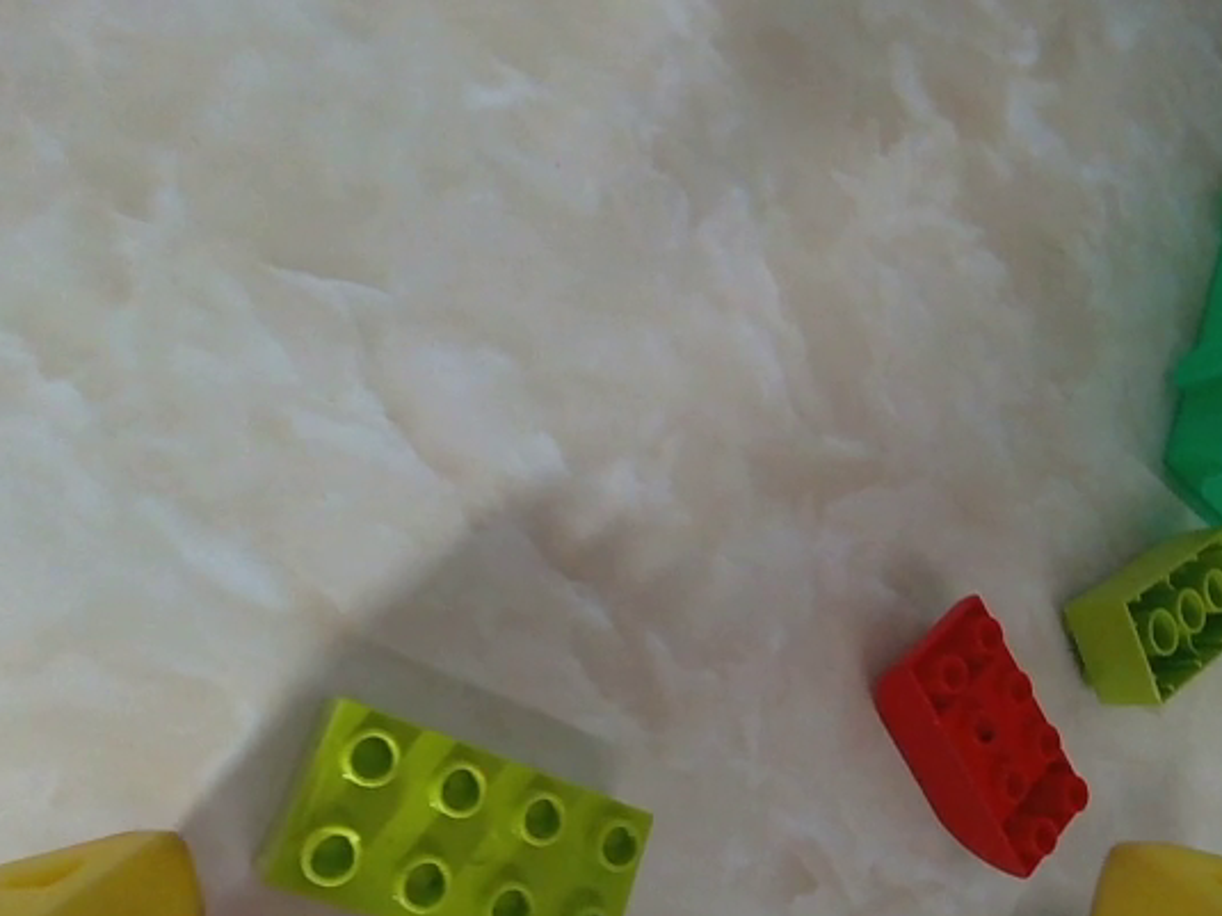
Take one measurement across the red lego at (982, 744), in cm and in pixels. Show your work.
True span ≈ 3.5 cm
Endpoints: (919, 781), (1040, 712)
Span in the image = √((1040 - 919)² + (781 - 712)²) = 139 px
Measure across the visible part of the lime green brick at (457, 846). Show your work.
True span ≈ 6.3 cm
Endpoints: (298, 786), (625, 909)
Span in the image = √((625 - 298)² + (909 - 786)²) = 349 px
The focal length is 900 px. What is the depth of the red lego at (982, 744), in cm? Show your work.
Distance = focal length · true span / span in the image = 900 · 3.5 / 139 = 22.7 cm
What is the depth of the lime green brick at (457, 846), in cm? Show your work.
Distance = focal length · true span / span in the image = 900 · 6.3 / 349 = 16.2 cm
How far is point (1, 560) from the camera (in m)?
0.146
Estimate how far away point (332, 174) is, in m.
0.181
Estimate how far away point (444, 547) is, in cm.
18.1
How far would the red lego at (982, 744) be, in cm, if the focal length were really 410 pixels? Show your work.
Distance = focal length · true span / span in the image = 410 · 3.5 / 139 = 10.3 cm
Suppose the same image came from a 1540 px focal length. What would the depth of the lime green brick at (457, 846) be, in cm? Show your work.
Distance = focal length · true span / span in the image = 1540 · 6.3 / 349 = 27.8 cm
